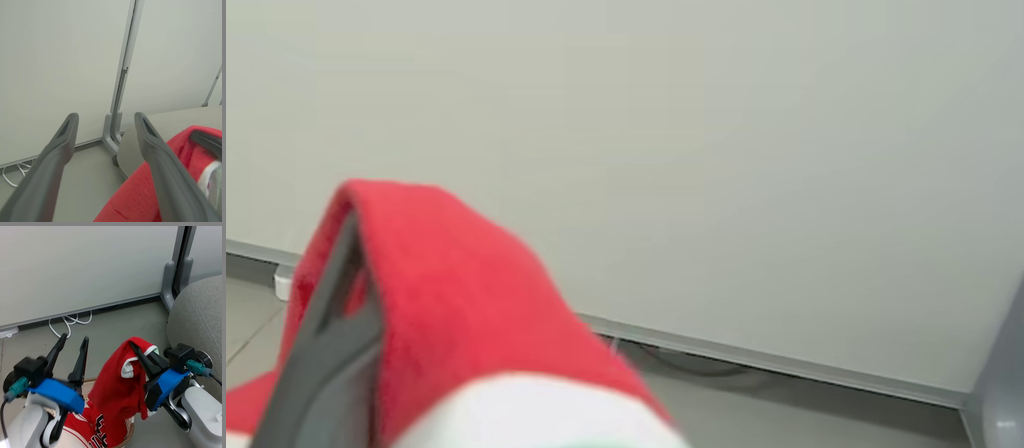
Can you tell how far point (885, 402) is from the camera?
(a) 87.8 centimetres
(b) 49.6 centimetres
a
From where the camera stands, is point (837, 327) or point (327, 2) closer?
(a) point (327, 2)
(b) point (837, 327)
a
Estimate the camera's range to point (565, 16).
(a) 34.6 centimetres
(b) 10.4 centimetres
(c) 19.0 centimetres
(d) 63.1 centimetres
d
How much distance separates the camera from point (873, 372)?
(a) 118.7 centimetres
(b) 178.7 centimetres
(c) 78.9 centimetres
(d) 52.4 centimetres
c
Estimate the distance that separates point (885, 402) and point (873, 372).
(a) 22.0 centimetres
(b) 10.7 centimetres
b
